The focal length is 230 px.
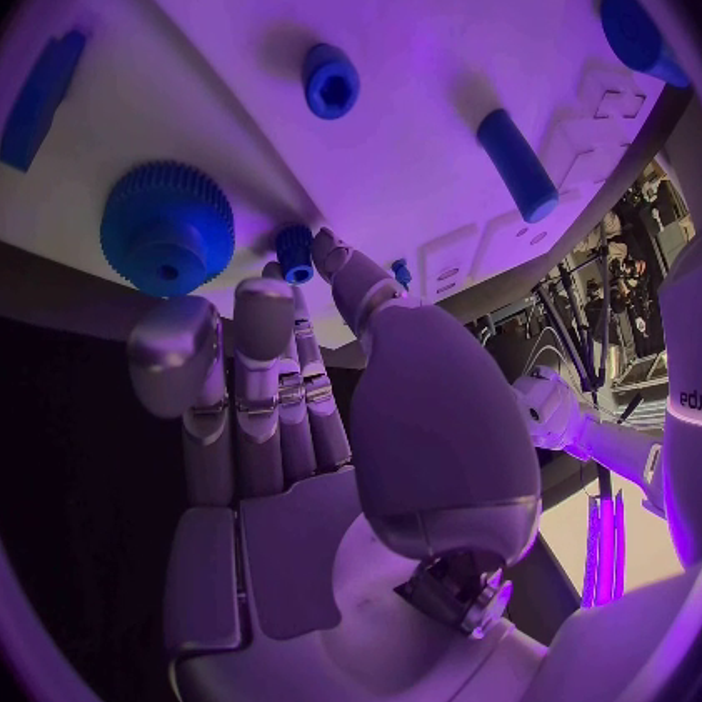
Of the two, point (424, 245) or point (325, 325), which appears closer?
point (424, 245)

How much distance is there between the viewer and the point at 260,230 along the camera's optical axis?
0.104m

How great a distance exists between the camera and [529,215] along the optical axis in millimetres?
60

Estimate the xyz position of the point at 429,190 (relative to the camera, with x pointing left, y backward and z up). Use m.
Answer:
(-0.041, -0.101, 0.067)

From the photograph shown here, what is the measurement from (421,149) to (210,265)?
103 millimetres

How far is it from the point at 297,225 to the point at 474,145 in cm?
9.4

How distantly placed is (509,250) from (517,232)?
0.045 meters

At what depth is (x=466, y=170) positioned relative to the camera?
0.090 meters

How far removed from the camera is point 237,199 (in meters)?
0.082

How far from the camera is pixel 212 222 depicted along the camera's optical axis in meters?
0.073

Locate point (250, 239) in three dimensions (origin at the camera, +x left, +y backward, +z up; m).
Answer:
(0.054, -0.107, 0.047)

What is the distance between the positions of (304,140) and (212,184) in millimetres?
40

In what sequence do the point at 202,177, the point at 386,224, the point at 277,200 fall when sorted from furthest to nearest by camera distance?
the point at 386,224
the point at 277,200
the point at 202,177

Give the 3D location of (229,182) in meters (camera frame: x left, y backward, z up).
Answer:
(0.049, -0.072, 0.054)

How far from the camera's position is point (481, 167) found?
0.089 meters

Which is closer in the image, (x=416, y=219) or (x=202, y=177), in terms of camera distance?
(x=202, y=177)

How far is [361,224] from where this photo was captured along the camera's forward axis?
0.380ft

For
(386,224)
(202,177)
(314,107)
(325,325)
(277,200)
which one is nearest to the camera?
(314,107)

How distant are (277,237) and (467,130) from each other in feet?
0.334

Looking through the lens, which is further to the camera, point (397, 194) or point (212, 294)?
point (212, 294)

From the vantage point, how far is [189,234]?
68 millimetres

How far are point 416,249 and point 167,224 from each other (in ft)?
0.531

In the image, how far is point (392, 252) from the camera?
16.1cm
